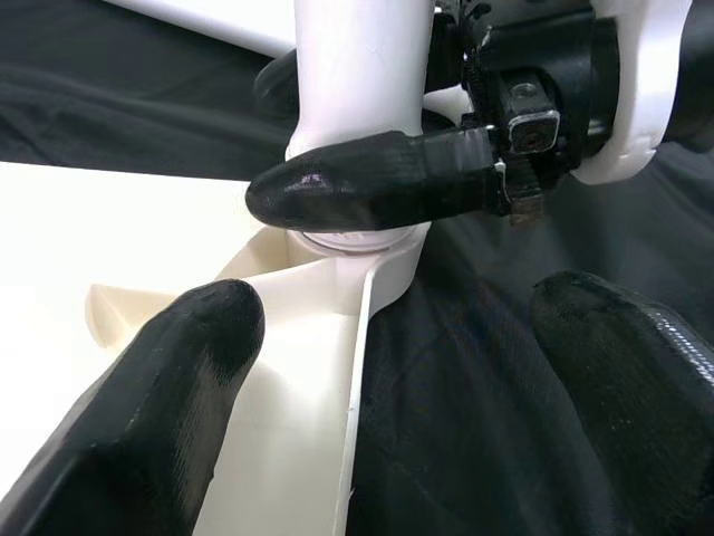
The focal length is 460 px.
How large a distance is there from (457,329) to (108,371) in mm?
183

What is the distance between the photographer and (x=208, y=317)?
0.252 ft

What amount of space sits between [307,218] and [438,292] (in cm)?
12.2

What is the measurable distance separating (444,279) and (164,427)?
20.2 centimetres

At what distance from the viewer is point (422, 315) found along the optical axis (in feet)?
0.77

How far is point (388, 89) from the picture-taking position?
132 millimetres

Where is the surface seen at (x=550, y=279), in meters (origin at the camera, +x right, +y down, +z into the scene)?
(0.040, 0.003, 0.097)

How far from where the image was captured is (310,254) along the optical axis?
185mm

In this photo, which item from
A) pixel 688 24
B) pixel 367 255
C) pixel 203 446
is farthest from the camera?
pixel 367 255

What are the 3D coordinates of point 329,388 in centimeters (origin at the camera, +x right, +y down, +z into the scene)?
(-1.2, 4.3, 16.2)

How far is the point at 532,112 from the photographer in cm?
11.1

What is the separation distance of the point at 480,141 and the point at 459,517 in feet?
0.45

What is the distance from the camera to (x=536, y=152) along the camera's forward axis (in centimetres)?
11.8

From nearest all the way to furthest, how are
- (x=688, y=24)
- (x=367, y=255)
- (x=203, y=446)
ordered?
(x=203, y=446)
(x=688, y=24)
(x=367, y=255)

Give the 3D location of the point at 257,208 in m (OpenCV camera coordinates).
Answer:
(-0.034, -0.019, 0.147)

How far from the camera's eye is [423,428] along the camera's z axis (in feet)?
0.63

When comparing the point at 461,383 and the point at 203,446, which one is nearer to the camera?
the point at 203,446

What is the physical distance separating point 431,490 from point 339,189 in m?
0.12

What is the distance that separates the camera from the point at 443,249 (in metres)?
0.26

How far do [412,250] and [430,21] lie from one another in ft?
0.29

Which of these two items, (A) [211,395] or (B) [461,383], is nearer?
(A) [211,395]

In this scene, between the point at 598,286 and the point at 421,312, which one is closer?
the point at 598,286

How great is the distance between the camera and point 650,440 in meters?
0.06
